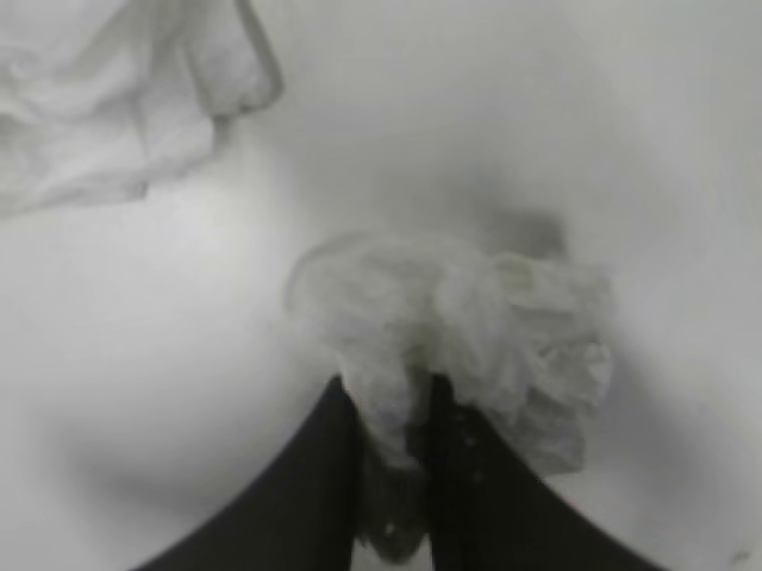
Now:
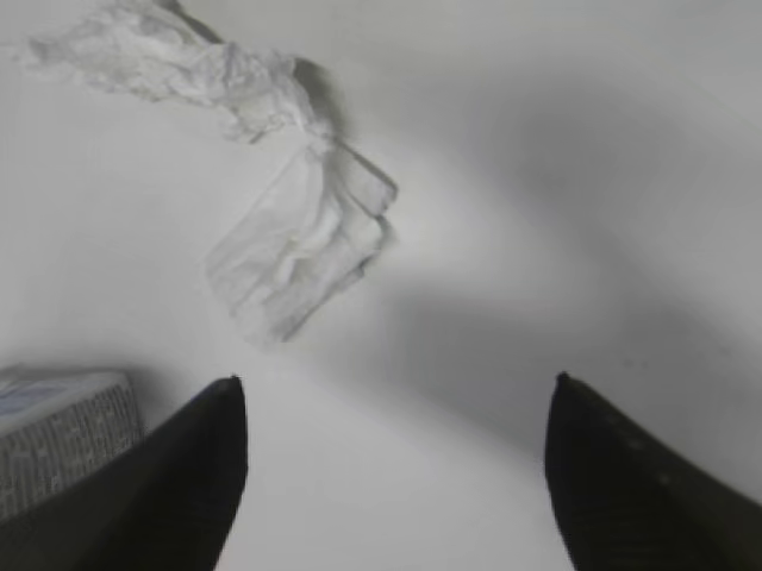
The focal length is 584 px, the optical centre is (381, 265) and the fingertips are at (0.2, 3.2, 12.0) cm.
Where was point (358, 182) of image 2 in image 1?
[214, 38]
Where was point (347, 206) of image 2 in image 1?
[170, 66]
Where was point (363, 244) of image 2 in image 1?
[167, 152]
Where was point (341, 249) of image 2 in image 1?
[119, 137]
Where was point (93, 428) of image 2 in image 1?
out of view
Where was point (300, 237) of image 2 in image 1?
[34, 74]
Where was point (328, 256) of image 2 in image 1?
[87, 137]
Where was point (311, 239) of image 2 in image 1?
[58, 91]
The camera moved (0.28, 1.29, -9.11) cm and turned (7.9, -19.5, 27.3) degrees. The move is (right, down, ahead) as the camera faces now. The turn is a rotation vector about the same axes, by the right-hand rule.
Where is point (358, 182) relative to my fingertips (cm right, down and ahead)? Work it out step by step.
Match in image 1: (214, 38)
Lens distortion: small
Without the rotation = (214, 38) rotated by (-7.9, 19.5, -27.3) degrees = (353, 182)
Shift in x = 353 − 358 = -5 px, too small to triangulate
Estimated depth ≈ 20.2 cm
Right of the camera = (x − centre x) × depth ÷ focal length = (358 − 381) × 20.2 ÷ 584 = -0.8 cm
Down from the camera = (y − centre y) × depth ÷ focal length = (182 − 265) × 20.2 ÷ 584 = -2.9 cm
Offset = (right, down, depth) − fingertips = (-0.8, -2.9, 20.2) − (0.2, 3.2, 12.0) = (-1.0, -6.1, 8.2) cm
Between the fingers? no
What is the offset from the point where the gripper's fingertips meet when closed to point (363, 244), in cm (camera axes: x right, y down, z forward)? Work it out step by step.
Match in image 1: (167, 152)
Lens distortion: small
Without the rotation = (167, 152) rotated by (-7.9, 19.5, -27.3) degrees = (362, 294)
Shift in y = 294 − 244 = 50 px
Pixels from centre = 294 − 265 = 29 px
Depth = (focal length × move down − pixels from centre × move ahead) ÷ shift = (584 × 1.29 − 29 × (-9.11)) ÷ 50 = (753.36 − (-264.19)) ÷ 50 = 1017.55 ÷ 50 = 20.4 cm
Right of the camera = (x − centre x) × depth ÷ focal length = (363 − 381) × 20.4 ÷ 584 = -0.6 cm
Down from the camera = (y − centre y) × depth ÷ focal length = (244 − 265) × 20.4 ÷ 584 = -0.7 cm
Offset = (right, down, depth) − fingertips = (-0.6, -0.7, 20.4) − (0.2, 3.2, 12.0) = (-0.8, -3.9, 8.4) cm
Between the fingers? no
